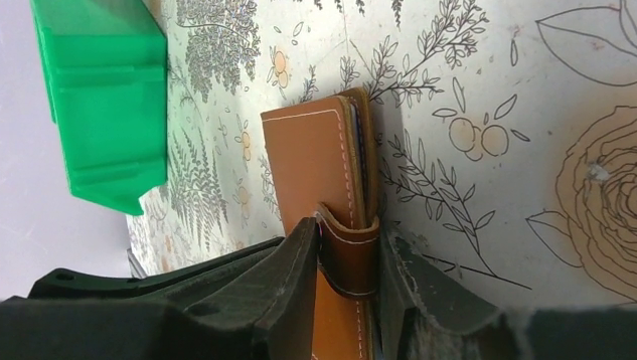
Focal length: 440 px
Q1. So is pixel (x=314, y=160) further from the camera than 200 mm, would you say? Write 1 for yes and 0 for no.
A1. 0

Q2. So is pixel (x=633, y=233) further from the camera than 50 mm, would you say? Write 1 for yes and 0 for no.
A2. 1

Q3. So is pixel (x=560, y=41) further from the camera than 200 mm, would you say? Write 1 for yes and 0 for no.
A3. 0

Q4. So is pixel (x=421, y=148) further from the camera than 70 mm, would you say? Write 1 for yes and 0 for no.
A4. 1

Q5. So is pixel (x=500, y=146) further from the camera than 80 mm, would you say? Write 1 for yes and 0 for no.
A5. 1

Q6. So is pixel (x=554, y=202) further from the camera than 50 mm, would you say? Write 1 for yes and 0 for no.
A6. 1

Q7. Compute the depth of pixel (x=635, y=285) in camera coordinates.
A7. 85 mm

